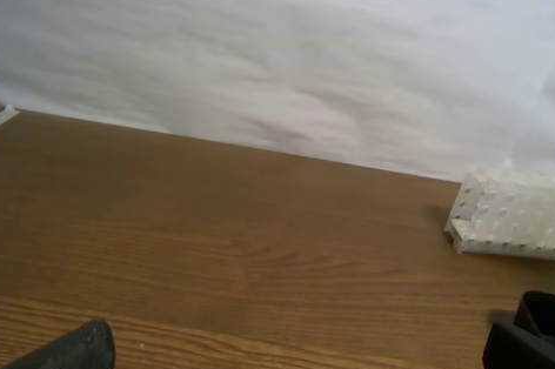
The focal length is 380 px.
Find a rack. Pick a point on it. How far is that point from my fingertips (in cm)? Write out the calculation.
Where the fingertips would meet: at (297, 345), depth ≈ 9.6 cm
Rack: at (534, 215), depth ≈ 44.2 cm
Ahead = object depth − fingertip depth = 44.2 − 9.6 = 34.6 cm
Right of the fingertips ≈ 27.8 cm
Down from the fingertips ≈ -2.2 cm
Total distance = √(ahead² + right² + down²) = √(34.6² + 27.8² + (-2.2)²) = 44.4 cm
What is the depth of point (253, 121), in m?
0.62
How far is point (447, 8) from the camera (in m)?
0.51
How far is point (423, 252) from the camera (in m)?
0.45
